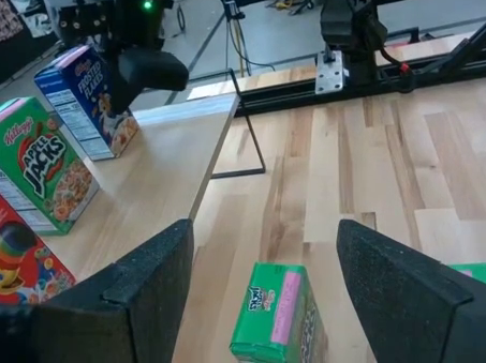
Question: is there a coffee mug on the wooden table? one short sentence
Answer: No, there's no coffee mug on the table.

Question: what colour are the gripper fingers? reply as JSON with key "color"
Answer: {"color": "black"}

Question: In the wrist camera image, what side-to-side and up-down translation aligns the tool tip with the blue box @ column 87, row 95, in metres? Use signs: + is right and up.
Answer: -0.179, 0.004

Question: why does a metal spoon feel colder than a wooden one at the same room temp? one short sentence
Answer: Metal conducts heat away from your hand faster than wood does.

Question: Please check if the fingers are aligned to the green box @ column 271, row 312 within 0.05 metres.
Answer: nope

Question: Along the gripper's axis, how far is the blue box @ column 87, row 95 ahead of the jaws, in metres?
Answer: 0.303

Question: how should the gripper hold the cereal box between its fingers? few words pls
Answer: gently, by its sides, without crushing

